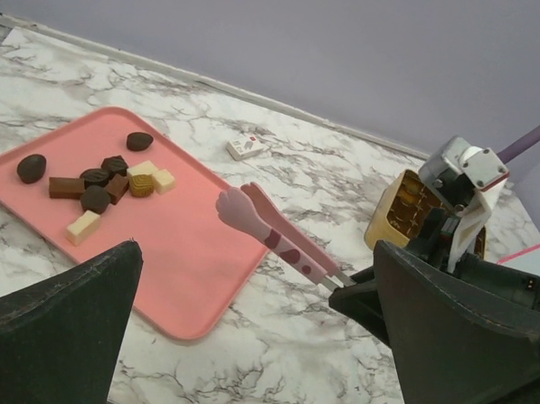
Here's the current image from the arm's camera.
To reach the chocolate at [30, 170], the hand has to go left.
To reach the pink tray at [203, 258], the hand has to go left.
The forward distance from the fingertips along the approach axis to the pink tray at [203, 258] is 17.2 cm.
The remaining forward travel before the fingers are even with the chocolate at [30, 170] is 22.4 cm.
